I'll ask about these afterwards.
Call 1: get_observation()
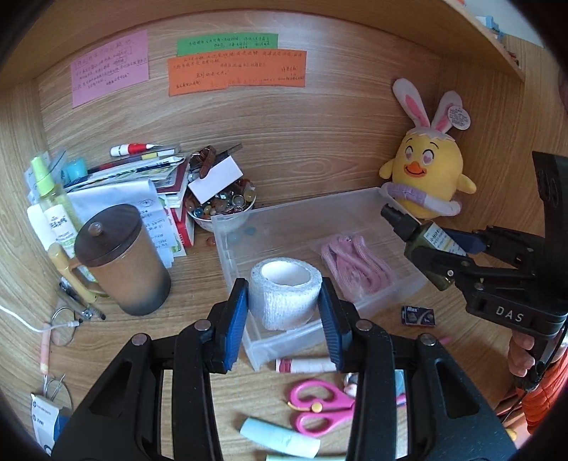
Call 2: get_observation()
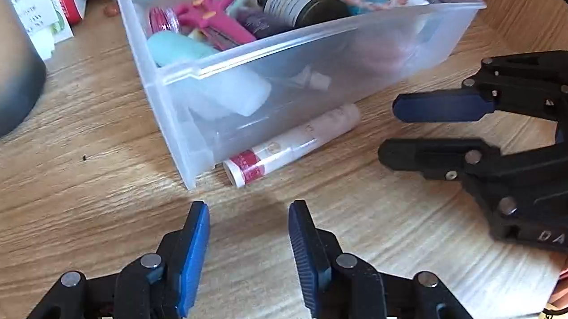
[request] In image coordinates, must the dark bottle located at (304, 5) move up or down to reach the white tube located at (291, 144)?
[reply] down
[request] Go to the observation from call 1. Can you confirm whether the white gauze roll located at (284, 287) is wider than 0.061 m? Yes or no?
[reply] no
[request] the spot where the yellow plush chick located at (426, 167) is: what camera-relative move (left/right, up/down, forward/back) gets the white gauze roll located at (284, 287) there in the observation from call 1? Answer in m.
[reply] right 0.249 m, up 0.135 m and forward 0.212 m
